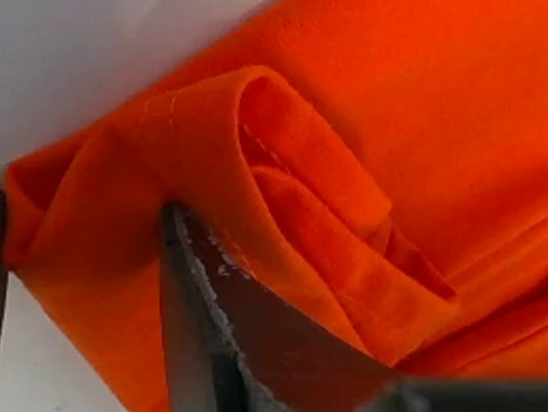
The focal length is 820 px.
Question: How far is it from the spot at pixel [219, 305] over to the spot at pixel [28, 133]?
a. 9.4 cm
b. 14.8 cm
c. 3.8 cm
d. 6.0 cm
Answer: d.

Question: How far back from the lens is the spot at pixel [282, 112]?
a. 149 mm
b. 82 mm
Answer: a.

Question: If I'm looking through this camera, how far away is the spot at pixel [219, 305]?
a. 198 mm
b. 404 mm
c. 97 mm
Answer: c.

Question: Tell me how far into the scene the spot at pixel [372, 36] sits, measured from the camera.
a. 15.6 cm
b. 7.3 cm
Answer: a.

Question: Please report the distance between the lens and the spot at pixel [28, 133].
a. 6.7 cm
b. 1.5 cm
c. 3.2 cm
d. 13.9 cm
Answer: d.

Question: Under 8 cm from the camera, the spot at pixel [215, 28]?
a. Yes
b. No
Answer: b.

